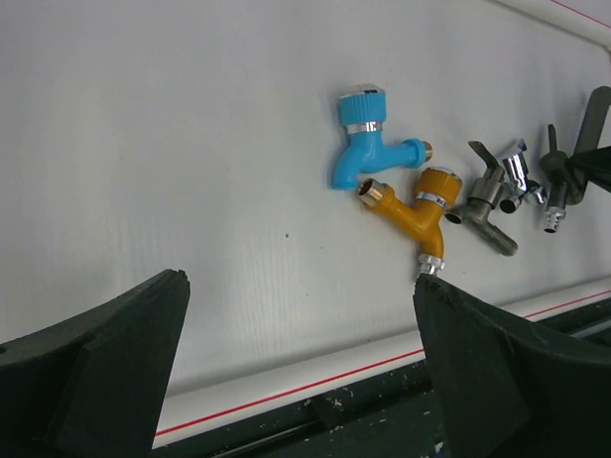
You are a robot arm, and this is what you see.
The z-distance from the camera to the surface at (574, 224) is 53 centimetres.
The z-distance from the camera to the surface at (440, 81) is 40 centimetres.
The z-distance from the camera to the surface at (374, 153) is 32 centimetres.
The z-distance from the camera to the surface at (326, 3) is 33 centimetres.
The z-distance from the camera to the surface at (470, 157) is 42 centimetres.
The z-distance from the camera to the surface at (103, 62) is 24 centimetres.
